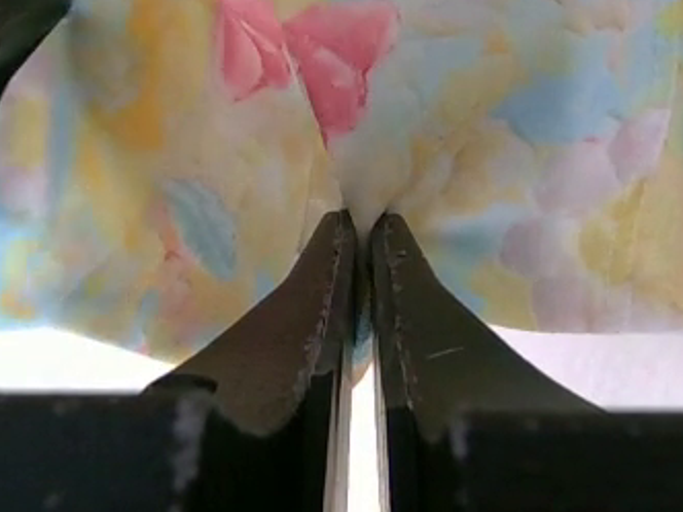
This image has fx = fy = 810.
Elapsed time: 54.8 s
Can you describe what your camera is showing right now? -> Two dark gripper fingers are at a piece of fabric with a pastel yellow, blue, lilac and pink pattern, with a bright white area below it.
Compute the depth of the pastel floral cloth skirt at <562, 56> in camera coordinates. Roughly is fine. -> 18 centimeters
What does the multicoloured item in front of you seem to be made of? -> Thin fabric
Roughly how much farther back than the surface at <476, 212> is the surface at <58, 360>? Roughly is fine. -> 6 centimeters
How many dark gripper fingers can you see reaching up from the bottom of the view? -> Two
Distance from the pastel floral cloth skirt at <562, 56> to the surface at <38, 443>? Roughly is fine. -> 17 centimeters
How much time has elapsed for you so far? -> The elapsed time is 54.8 seconds.
